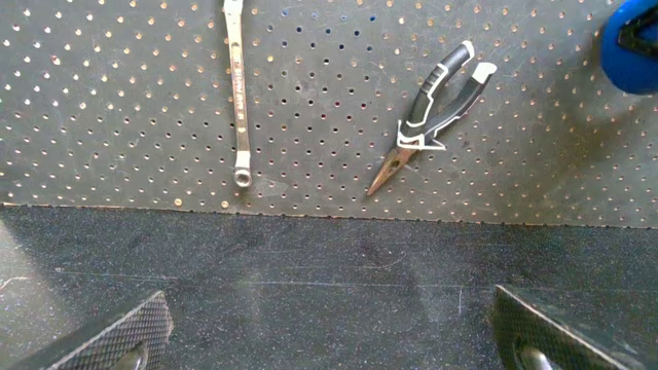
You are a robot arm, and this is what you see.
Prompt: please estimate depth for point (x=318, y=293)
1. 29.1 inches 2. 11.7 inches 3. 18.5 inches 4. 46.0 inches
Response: 2

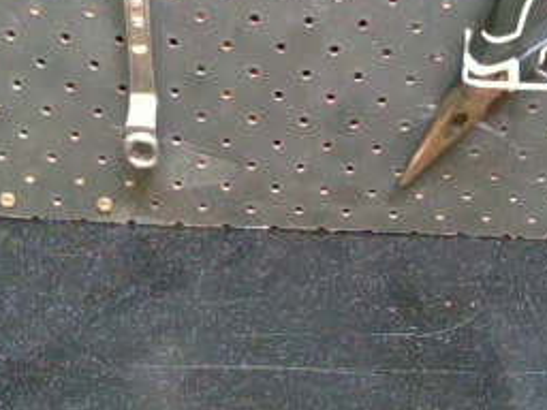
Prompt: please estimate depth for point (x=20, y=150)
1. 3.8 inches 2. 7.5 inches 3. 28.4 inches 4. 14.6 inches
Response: 4

